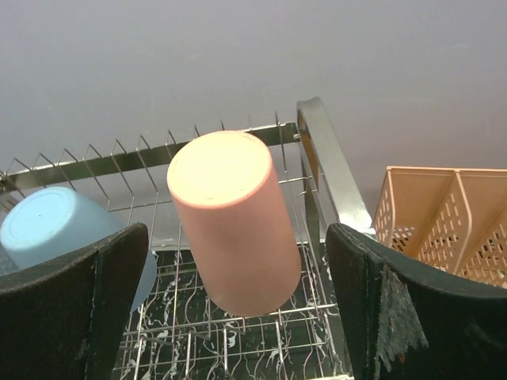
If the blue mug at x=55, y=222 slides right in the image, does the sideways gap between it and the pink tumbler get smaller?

yes

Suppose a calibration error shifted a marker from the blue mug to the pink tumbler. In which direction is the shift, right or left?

right

